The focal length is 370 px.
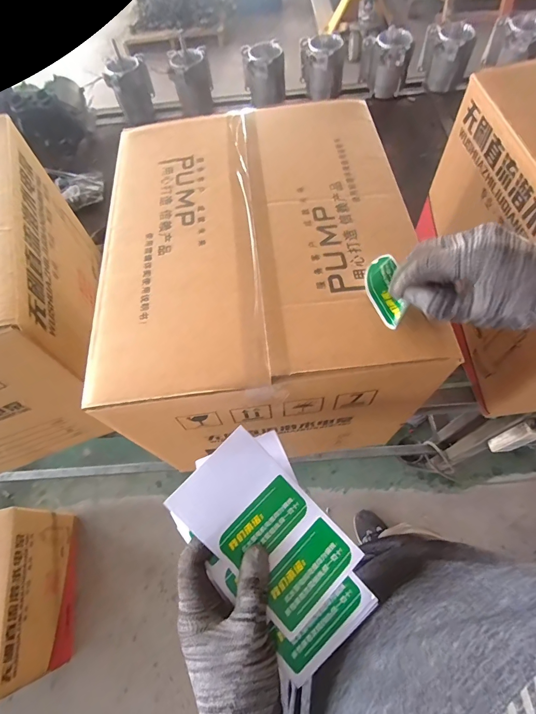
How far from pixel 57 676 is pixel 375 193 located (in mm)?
1617

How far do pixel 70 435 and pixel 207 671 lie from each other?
0.466 meters

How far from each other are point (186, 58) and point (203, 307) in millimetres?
1012

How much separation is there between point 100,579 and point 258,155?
142.9cm

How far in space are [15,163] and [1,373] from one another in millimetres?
332

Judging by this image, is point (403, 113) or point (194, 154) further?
point (403, 113)

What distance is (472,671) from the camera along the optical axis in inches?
8.63

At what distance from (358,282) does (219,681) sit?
36.9 cm

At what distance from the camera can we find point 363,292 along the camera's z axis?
38.7 cm

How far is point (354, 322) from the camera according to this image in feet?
1.229

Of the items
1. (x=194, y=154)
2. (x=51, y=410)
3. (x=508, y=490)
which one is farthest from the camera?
(x=508, y=490)

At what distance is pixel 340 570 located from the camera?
1.058 ft

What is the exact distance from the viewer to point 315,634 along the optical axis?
1.012 feet

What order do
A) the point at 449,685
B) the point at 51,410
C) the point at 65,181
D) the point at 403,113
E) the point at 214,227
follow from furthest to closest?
the point at 403,113
the point at 65,181
the point at 51,410
the point at 214,227
the point at 449,685

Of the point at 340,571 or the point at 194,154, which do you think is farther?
the point at 194,154

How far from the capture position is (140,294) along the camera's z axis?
40.8cm

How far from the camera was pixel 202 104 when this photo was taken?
1.090m

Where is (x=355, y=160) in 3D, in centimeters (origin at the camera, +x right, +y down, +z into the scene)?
(11.7, -26.1, 48.6)

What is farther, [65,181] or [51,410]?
[65,181]

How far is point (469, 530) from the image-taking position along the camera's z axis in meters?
1.317

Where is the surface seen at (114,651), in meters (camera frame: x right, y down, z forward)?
(-0.503, 0.966, 1.202)

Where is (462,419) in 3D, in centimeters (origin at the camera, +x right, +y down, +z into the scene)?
(59.6, 19.3, 112.2)

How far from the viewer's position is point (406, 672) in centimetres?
24.7
